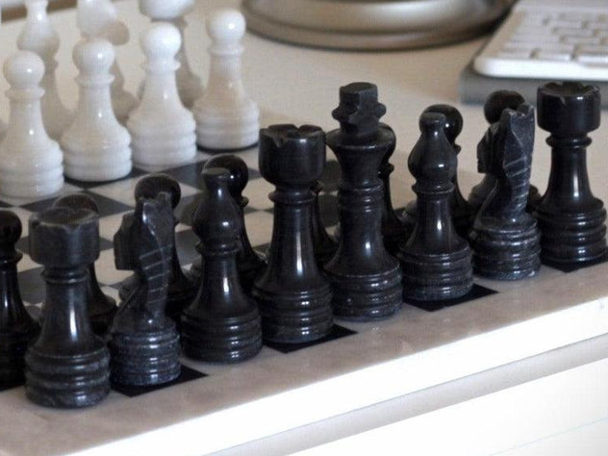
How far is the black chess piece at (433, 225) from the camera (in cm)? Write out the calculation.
Edges: (425, 109), (442, 304)
Physical size ≈ 6.7 cm
Apparent size = √((442 − 425)² + (304 − 109)²) = 196 px
Focal length ≈ 3770 px
Depth = focal length × physical size / apparent size = 3770 × 6.7 / 196 = 128.9 cm
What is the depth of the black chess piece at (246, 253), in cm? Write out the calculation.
Edges: (220, 154), (260, 276)
Physical size ≈ 4.3 cm
Apparent size = √((260 − 220)² + (276 − 154)²) = 128 px
Depth = focal length × physical size / apparent size = 3770 × 4.3 / 128 = 126.6 cm
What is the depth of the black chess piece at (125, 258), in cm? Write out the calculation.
Edges: (156, 174), (177, 322)
Physical size ≈ 5.0 cm
Apparent size = √((177 − 156)² + (322 − 174)²) = 149 px
Depth = focal length × physical size / apparent size = 3770 × 5.0 / 149 = 126.5 cm
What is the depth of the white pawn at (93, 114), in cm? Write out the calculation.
Edges: (82, 42), (101, 183)
Physical size ≈ 5.3 cm
Apparent size = √((101 − 82)² + (183 − 42)²) = 142 px
Depth = focal length × physical size / apparent size = 3770 × 5.3 / 142 = 140.7 cm
